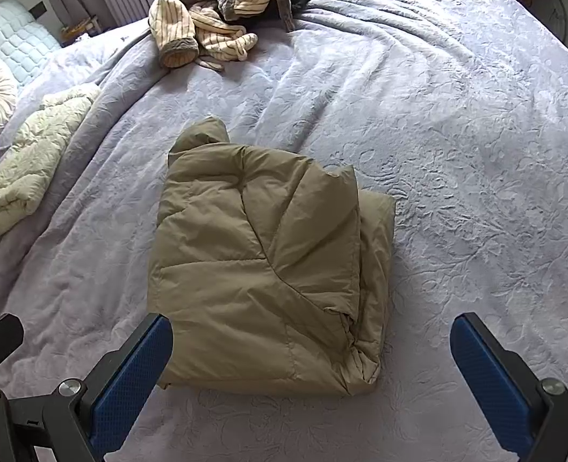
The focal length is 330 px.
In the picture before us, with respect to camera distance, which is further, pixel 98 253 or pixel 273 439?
pixel 98 253

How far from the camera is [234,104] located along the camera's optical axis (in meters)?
0.668

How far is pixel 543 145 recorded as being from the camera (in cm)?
44.3

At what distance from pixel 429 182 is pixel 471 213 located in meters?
0.080

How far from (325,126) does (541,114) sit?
434 mm

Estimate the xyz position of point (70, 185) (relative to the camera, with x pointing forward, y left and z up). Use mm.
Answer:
(665, 504, 102)

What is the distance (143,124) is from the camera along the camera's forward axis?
72.2 cm

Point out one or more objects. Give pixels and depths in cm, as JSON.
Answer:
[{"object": "lilac bedspread", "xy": [508, 189], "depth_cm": 42.3}, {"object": "tan puffer jacket", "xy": [266, 270], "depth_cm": 35.0}, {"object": "folded cream quilted garment", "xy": [35, 157], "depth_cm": 61.2}]

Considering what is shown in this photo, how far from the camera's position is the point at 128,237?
1.818 ft

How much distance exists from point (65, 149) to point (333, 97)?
2.069 ft

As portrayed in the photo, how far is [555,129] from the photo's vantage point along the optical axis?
0.448 metres

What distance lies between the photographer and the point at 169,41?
761 mm

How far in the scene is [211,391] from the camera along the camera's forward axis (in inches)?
14.06

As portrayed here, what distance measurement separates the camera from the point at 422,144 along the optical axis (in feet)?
1.644

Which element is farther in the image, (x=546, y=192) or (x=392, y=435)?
(x=546, y=192)

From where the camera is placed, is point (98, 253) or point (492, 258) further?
point (98, 253)

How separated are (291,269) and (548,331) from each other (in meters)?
0.335

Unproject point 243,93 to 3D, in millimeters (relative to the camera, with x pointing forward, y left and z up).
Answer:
(682, 93, 298)
